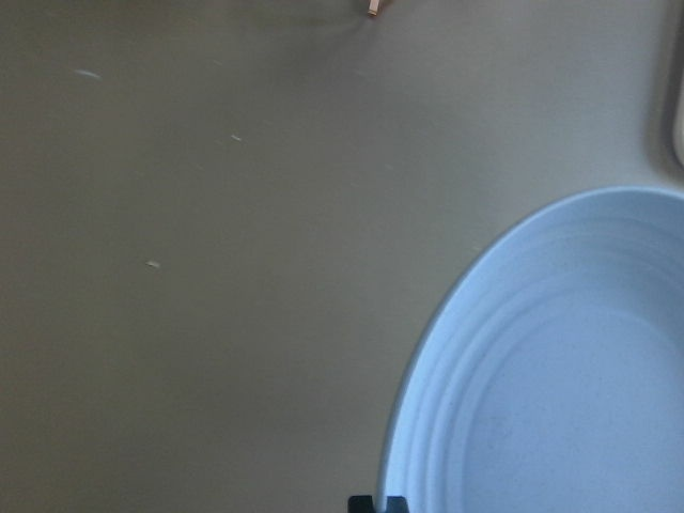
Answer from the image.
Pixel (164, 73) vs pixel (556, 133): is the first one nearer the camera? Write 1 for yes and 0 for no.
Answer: 1
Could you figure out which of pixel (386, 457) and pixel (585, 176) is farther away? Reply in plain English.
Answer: Measured from the camera, the farther of pixel (386, 457) and pixel (585, 176) is pixel (585, 176).
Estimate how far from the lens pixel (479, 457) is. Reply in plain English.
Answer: Pixel (479, 457) sits 18.7 centimetres from the camera.
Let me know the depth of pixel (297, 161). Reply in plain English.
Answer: By my estimate, pixel (297, 161) is 26.9 centimetres from the camera.
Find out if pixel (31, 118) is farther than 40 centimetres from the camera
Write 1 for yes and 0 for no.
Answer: 0
